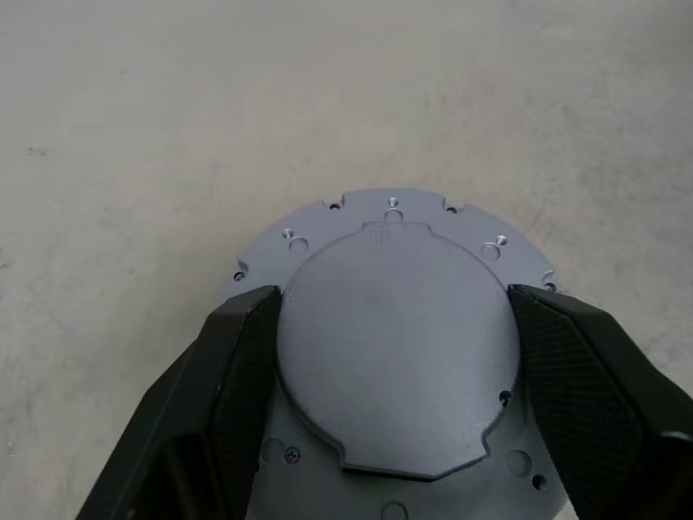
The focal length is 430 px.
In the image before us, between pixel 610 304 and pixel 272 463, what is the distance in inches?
3.74

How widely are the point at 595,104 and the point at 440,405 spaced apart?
5.32 inches

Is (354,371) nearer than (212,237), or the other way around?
(354,371)

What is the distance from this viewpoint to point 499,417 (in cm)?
8.1

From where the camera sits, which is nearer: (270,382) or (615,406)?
(615,406)

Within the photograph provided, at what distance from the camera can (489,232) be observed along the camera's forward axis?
4.26 inches

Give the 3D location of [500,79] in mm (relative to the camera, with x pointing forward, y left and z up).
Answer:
(165, -60, 71)

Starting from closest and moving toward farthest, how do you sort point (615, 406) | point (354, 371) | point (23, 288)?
point (615, 406), point (354, 371), point (23, 288)

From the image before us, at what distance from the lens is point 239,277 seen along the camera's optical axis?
0.352 feet

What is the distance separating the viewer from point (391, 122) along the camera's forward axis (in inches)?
6.07

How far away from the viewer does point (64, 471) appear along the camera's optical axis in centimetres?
9.3

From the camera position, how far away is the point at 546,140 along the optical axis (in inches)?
5.82

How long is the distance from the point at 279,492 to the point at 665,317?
0.106 m

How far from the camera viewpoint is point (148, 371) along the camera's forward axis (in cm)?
10.5

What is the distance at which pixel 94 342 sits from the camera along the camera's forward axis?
110 mm

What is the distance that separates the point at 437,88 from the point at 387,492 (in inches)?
5.56

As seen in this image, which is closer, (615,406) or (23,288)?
(615,406)

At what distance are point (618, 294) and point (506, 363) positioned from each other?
0.053 metres

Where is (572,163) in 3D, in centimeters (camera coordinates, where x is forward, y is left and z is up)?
(14.2, -7.5, 3.3)

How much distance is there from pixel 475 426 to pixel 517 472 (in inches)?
0.48

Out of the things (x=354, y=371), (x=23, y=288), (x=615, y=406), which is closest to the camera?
(x=615, y=406)

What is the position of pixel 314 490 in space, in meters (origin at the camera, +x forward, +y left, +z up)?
(0.077, 0.006, -0.041)

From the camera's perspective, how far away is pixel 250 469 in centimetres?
7.6
